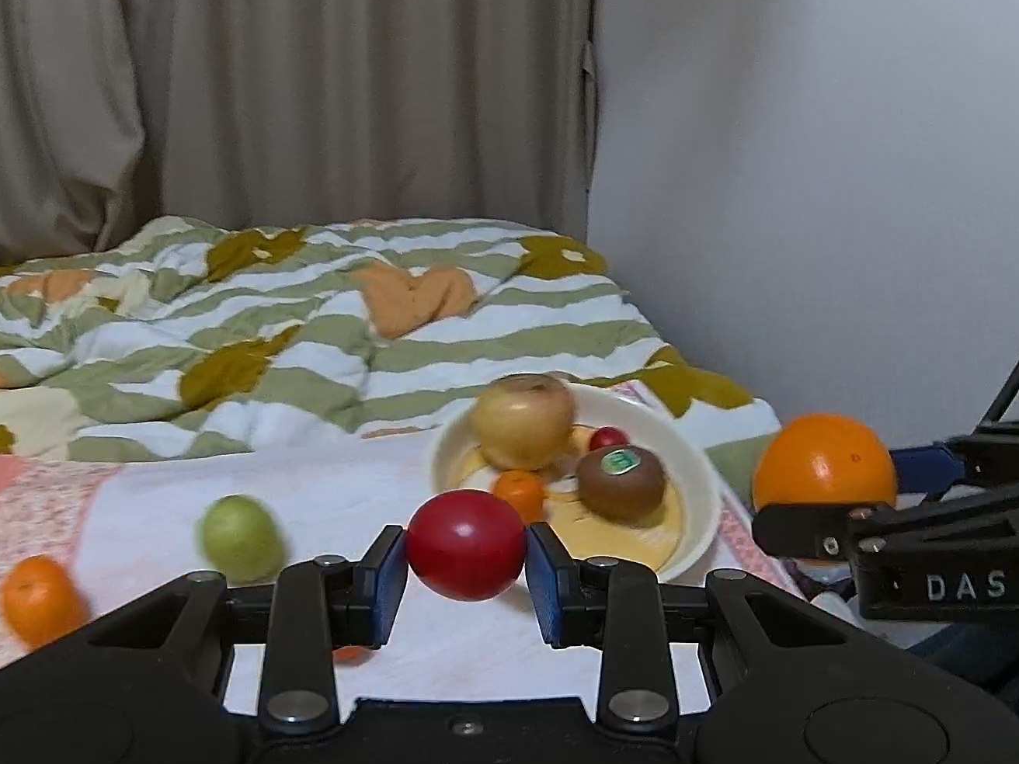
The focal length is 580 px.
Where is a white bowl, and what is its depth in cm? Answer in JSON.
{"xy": [694, 488], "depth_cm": 38.9}
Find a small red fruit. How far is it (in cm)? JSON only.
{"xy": [465, 544], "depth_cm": 14.0}
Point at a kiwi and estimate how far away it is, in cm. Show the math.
Pixel: (623, 480)
Edge pixels: (578, 491), (665, 478)
Size in the image = √((665 − 578)² + (491 − 478)²) = 88 px
Real size ≈ 5.9 cm
Distance from the camera = focal length × real size / size in the image = 580 × 5.9 / 88 = 38.9 cm
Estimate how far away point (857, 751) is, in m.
0.045
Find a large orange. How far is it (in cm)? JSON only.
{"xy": [825, 470], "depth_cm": 16.8}
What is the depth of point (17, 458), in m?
0.418
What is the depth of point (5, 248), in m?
1.066
